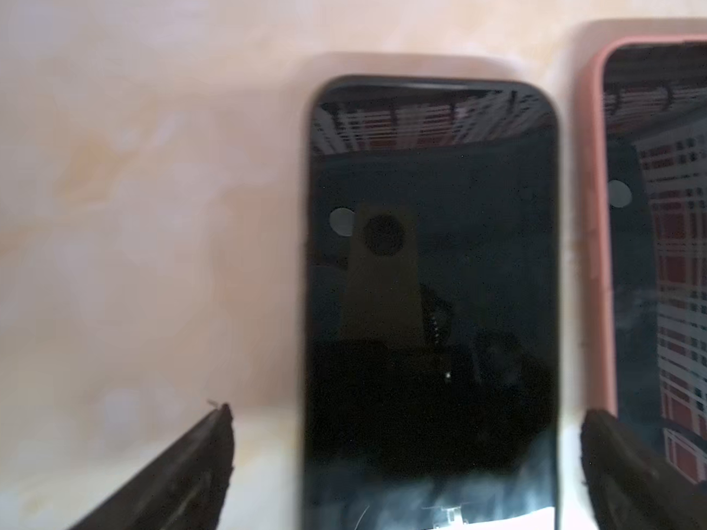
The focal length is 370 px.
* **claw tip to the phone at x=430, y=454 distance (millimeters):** 18
